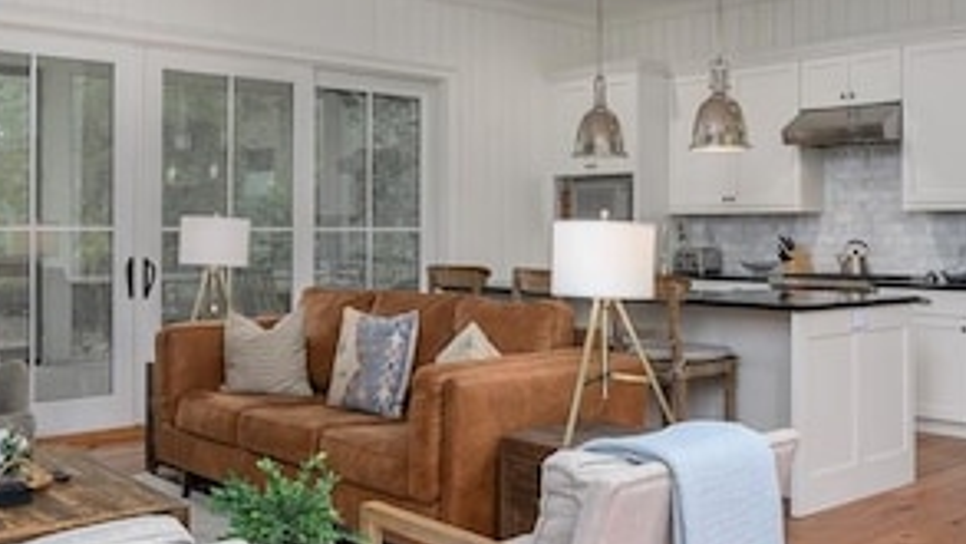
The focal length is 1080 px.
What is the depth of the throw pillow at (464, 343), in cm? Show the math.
Opposite edges: (435, 358), (501, 351)
Physical size ~ 25.1 cm
Apparent size = sqrt((501 - 435)**2 + (358 - 351)**2) = 66 px
Distance = focal length * physical size / apparent size = 1080 * 25.1 / 66 = 410.7 cm
